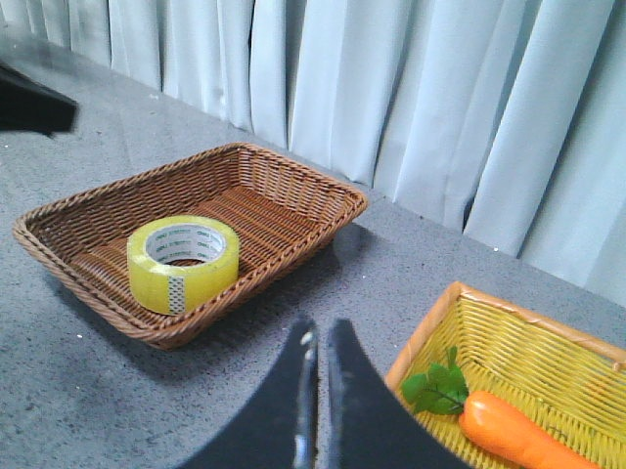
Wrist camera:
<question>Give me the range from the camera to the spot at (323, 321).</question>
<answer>50.0 centimeters.</answer>
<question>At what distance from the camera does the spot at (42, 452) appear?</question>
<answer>35.7 centimeters.</answer>
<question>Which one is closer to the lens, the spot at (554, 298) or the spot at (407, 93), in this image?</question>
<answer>The spot at (554, 298).</answer>
